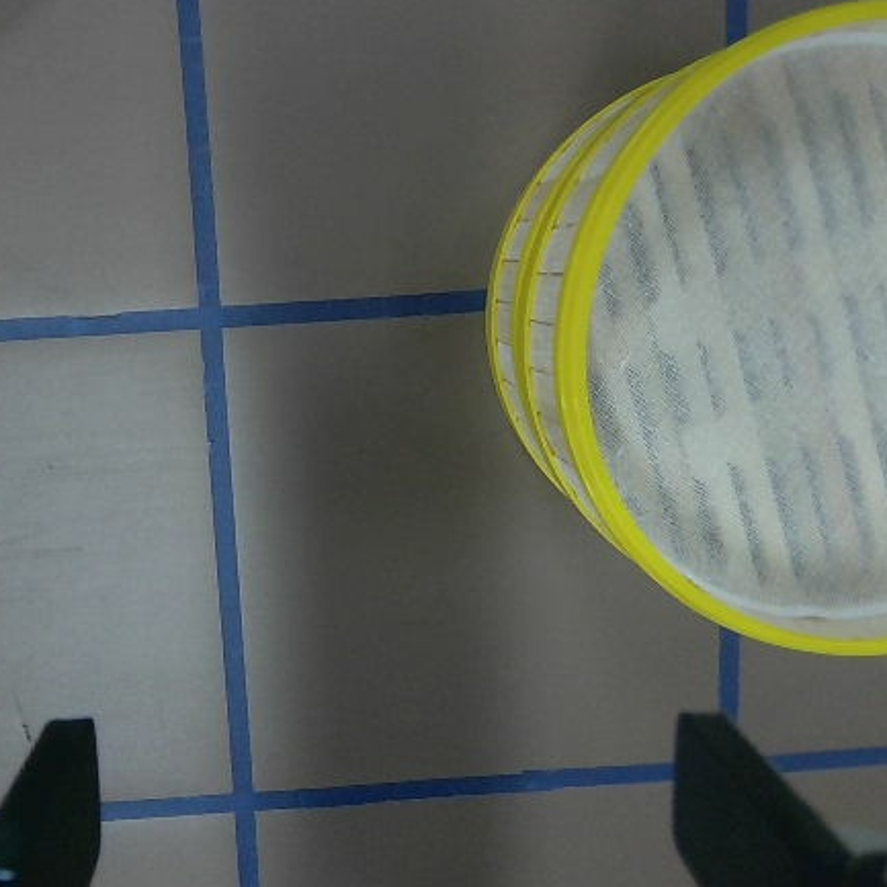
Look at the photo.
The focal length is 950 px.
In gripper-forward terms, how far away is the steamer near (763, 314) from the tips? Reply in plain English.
Along the gripper's pointing direction, the steamer near (763, 314) lies ahead of the fingertips by 19.8cm.
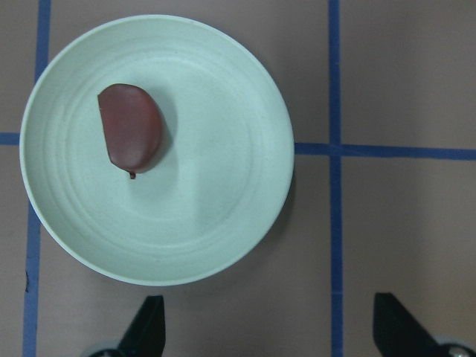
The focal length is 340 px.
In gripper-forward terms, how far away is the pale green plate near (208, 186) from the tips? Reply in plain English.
Along the gripper's pointing direction, the pale green plate near (208, 186) lies ahead of the fingertips by 12.0cm.
